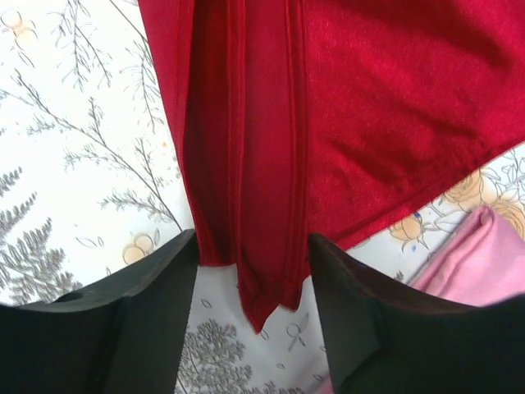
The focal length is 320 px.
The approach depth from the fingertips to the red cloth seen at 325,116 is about 5 centimetres.
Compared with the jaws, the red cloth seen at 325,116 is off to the right.
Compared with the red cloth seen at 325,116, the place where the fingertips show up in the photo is lower.
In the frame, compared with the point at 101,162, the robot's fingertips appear lower.
